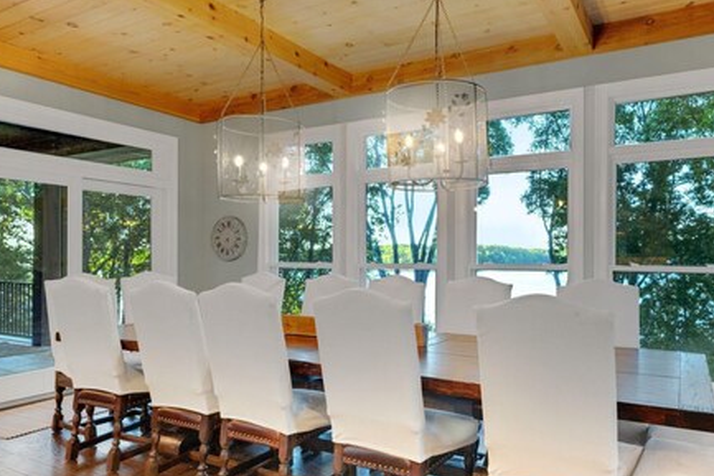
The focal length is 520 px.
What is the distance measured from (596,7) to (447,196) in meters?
1.79

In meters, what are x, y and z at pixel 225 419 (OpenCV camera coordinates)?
(-0.64, 0.91, 2.67)

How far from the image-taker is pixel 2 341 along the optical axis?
4.72 m

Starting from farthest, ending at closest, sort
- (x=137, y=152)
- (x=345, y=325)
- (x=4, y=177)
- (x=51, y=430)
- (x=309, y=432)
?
(x=137, y=152) > (x=4, y=177) > (x=51, y=430) > (x=309, y=432) > (x=345, y=325)

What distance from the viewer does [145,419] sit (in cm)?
372

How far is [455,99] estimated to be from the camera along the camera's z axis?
283cm

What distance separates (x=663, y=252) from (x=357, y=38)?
9.33 feet

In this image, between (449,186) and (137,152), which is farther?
(137,152)

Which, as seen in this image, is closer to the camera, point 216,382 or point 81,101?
point 216,382

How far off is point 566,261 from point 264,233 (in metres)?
3.19

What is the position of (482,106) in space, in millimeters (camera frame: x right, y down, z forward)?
(697, -723, 2858)

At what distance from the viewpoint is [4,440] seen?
12.5 feet

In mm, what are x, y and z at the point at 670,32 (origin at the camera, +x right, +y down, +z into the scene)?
(2209, -1454, 3520)

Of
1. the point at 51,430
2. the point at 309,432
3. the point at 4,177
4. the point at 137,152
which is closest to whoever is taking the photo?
the point at 309,432

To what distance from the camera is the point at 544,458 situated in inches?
67.8

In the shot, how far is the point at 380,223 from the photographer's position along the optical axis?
5034 millimetres

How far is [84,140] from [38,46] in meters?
0.87

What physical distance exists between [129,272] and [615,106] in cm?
482

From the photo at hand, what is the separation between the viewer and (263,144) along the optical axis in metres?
3.64

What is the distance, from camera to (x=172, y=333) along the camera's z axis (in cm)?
277

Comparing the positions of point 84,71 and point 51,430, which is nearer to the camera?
point 51,430

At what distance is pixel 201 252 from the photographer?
6.25m

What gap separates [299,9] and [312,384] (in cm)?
254
